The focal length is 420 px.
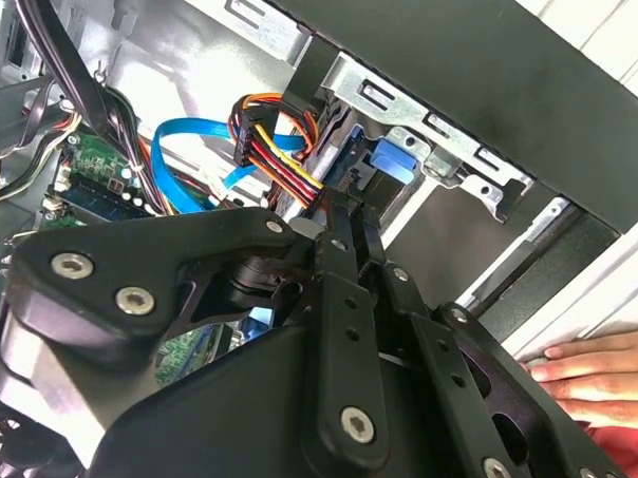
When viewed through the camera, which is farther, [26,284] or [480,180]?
[480,180]

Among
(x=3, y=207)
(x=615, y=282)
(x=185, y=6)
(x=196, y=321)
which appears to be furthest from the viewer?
(x=615, y=282)

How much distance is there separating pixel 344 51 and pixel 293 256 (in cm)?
6.4

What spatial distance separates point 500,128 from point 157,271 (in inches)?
4.45

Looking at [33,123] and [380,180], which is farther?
[33,123]

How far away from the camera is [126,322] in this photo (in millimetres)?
64

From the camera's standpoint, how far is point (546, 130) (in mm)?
135

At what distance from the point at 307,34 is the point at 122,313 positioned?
0.100 m

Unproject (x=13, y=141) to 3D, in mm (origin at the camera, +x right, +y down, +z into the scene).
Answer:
(-171, -54, 231)

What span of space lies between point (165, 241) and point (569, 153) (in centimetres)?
12.9

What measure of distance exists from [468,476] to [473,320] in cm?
6.2

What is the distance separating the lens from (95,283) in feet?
0.221

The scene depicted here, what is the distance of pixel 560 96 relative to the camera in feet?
0.425

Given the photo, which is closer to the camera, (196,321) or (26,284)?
(26,284)

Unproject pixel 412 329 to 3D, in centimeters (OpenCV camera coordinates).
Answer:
(2.2, 2.1, 9.7)

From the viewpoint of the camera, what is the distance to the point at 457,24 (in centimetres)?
12.1

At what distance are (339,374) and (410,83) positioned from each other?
0.094m

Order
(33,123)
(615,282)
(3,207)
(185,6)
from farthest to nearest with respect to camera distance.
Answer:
(615,282) > (3,207) > (185,6) > (33,123)

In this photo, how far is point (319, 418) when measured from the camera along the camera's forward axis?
61mm

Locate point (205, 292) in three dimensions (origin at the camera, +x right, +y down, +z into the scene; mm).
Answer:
(-29, 14, 107)

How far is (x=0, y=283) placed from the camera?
333 mm

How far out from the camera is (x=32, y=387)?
71 mm

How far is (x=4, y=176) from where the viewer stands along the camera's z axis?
318mm
